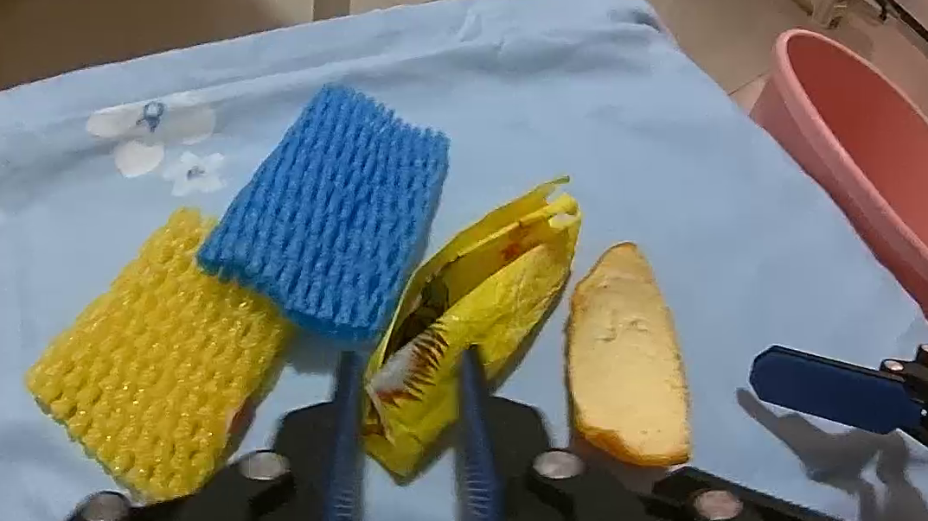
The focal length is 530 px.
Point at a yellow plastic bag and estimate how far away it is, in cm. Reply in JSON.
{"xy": [496, 276], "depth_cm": 14.1}
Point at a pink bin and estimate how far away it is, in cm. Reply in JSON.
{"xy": [828, 104], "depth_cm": 30.9}
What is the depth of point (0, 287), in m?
0.137
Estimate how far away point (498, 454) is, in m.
0.085
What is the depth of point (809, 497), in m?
0.123
